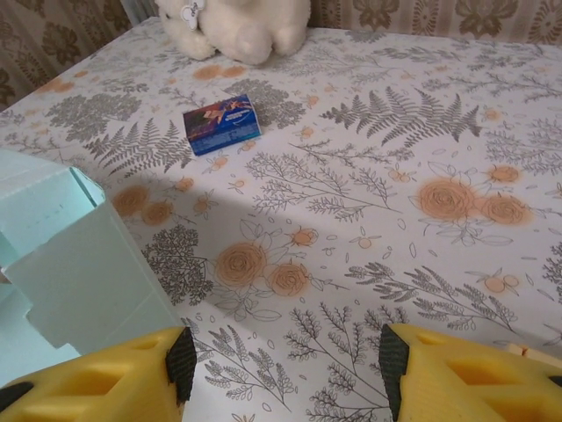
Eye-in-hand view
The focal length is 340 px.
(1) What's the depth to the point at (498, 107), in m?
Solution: 0.335 m
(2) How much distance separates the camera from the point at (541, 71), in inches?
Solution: 14.2 in
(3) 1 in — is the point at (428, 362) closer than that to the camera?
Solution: no
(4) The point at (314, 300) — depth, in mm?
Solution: 240 mm
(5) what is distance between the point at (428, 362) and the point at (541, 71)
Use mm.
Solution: 421 mm
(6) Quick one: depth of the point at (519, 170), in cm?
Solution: 28.2 cm
